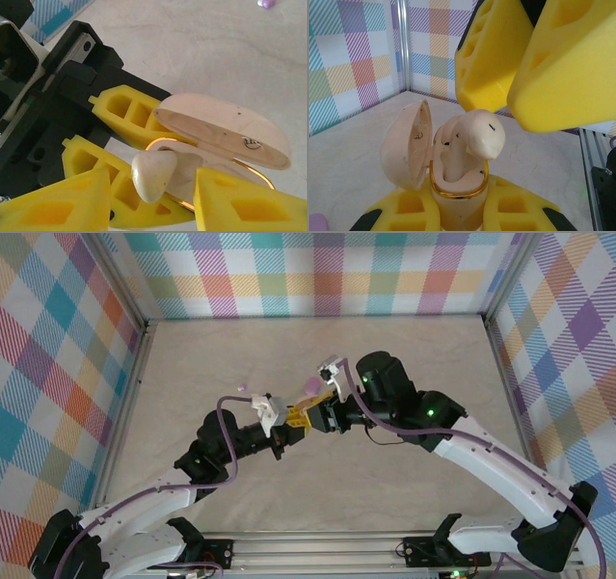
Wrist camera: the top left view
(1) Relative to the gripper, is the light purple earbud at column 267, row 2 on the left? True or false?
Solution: False.
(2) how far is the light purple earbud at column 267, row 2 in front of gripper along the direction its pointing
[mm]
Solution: 394 mm ahead.
